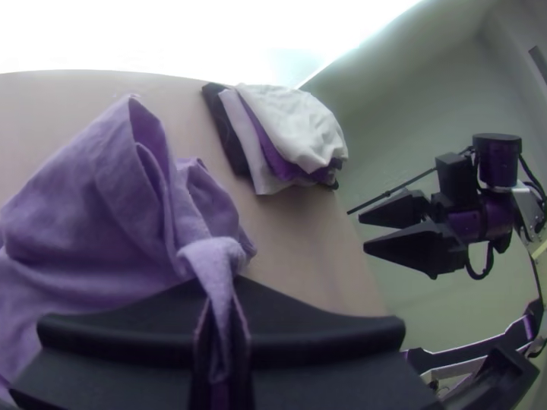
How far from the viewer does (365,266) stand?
0.637 m

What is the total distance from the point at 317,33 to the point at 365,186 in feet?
3.534

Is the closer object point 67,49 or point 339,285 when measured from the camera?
point 67,49

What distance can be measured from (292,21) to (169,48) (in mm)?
334

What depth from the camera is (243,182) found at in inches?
15.50

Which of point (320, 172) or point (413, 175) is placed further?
point (413, 175)

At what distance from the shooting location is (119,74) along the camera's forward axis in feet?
0.959

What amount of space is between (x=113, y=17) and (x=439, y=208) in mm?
549

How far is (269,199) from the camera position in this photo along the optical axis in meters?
0.427

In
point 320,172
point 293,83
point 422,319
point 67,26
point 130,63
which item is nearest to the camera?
point 67,26

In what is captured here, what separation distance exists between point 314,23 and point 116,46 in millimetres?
533

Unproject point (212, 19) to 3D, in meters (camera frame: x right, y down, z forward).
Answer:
(-0.106, -0.390, 0.437)

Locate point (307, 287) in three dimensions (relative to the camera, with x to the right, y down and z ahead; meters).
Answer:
(0.058, 0.132, 0.409)

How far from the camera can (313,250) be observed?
466mm

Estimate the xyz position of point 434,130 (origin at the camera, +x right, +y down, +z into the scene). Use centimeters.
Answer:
(99.3, -43.5, 132.3)

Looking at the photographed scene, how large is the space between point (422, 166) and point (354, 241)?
106.4 centimetres

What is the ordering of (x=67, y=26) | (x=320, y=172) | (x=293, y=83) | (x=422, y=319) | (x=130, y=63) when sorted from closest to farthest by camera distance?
(x=67, y=26) → (x=130, y=63) → (x=320, y=172) → (x=293, y=83) → (x=422, y=319)

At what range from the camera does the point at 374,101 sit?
58.74 inches

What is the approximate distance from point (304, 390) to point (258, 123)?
0.376m

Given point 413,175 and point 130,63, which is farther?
point 413,175

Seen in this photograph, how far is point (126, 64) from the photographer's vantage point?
1.146ft

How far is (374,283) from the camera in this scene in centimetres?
65.2

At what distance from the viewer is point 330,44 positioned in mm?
758
